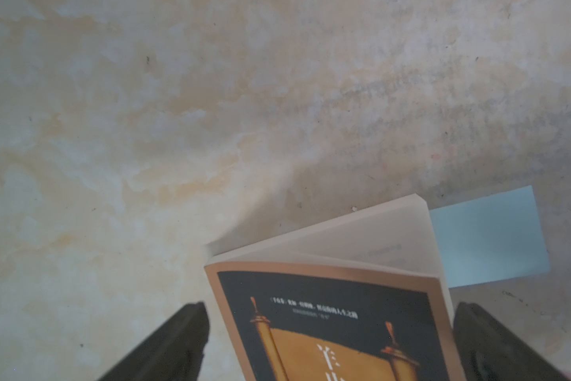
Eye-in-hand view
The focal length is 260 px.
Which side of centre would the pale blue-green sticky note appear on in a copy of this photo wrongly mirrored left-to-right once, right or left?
left
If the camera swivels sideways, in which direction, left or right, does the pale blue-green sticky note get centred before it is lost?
right
